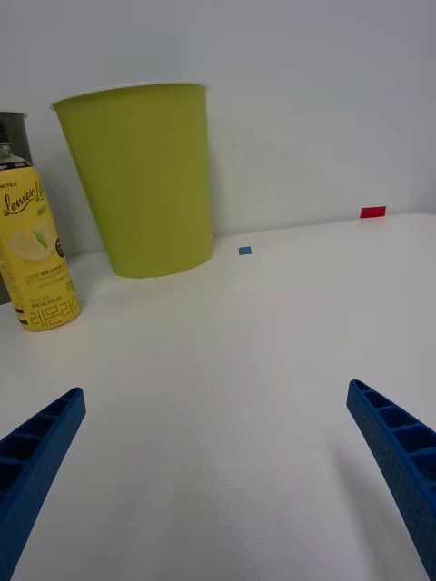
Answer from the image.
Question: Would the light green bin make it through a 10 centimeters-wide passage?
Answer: no

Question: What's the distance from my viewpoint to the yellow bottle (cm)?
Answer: 35.0 centimeters

